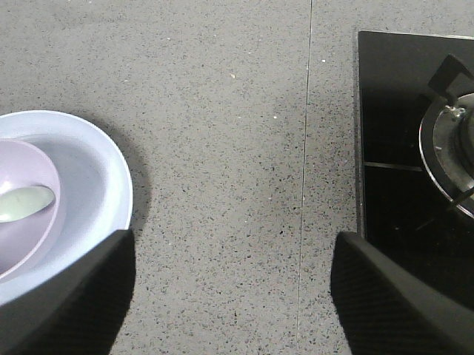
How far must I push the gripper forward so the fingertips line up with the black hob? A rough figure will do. About 20 cm.
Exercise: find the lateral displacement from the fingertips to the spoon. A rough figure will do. 20 cm to the left.
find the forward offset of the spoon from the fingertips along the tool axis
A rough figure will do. About 20 cm.
